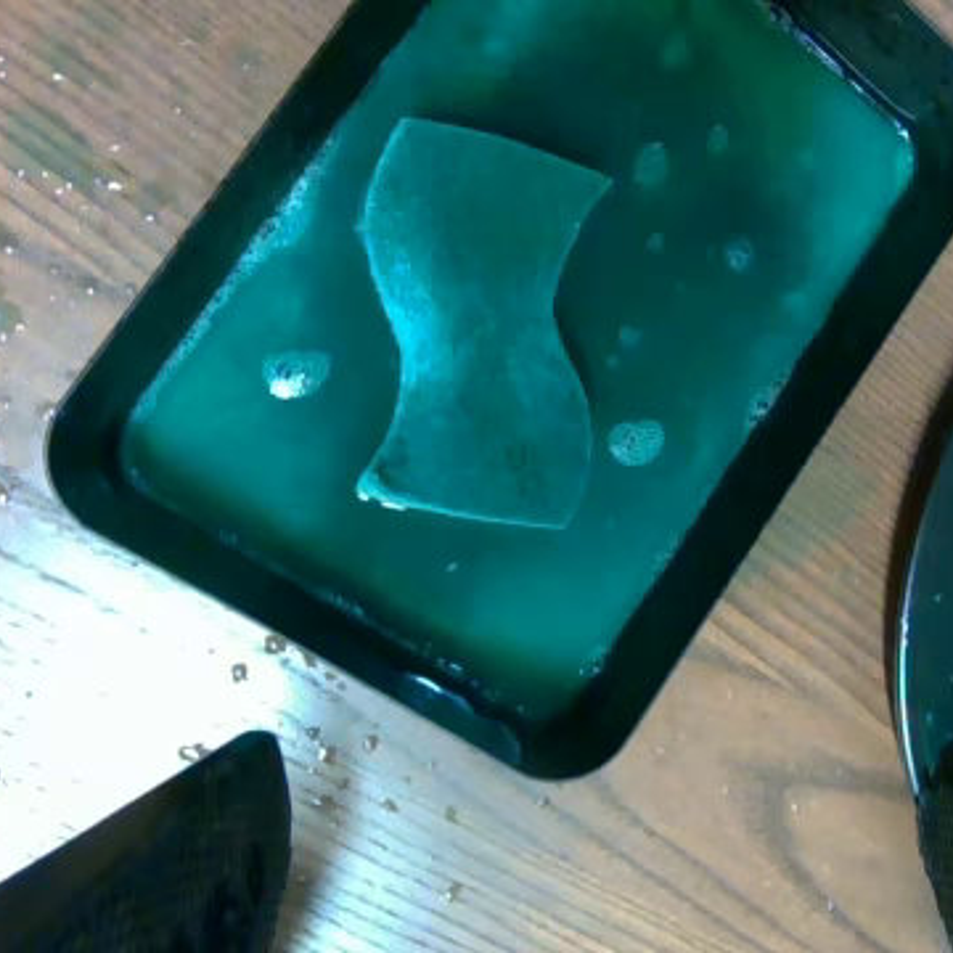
Give me the in-plane correction for aiming the gripper at the rectangular tray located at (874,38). 0.092 m right, then 0.079 m up
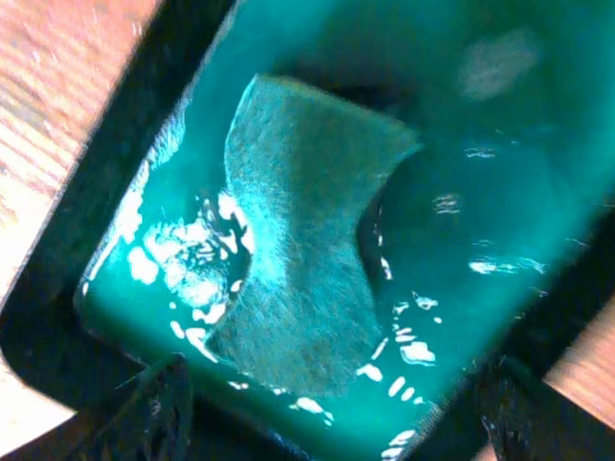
Give me the in-plane correction for aiming the gripper at the sponge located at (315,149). 0.007 m left, then 0.032 m up
